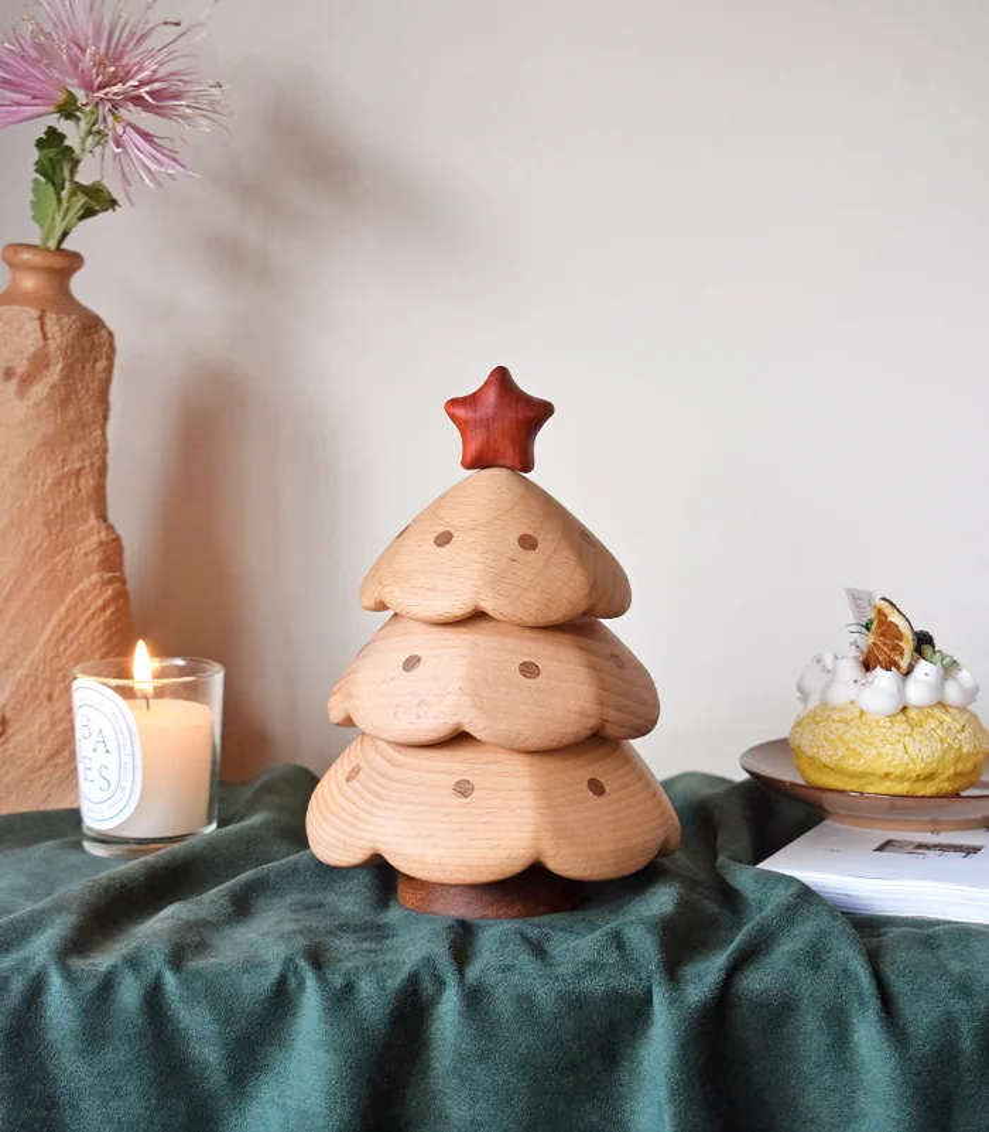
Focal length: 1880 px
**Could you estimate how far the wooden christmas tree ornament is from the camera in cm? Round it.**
68 cm.

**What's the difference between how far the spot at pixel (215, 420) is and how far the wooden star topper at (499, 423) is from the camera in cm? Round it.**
23 cm.

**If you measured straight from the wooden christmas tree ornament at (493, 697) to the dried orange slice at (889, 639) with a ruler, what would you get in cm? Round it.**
20 cm.

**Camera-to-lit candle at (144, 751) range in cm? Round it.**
79 cm.

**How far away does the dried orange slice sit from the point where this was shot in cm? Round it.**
79 cm.

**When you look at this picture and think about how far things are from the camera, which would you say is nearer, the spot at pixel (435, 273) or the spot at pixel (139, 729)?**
The spot at pixel (139, 729).

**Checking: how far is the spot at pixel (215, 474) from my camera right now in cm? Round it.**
97 cm.

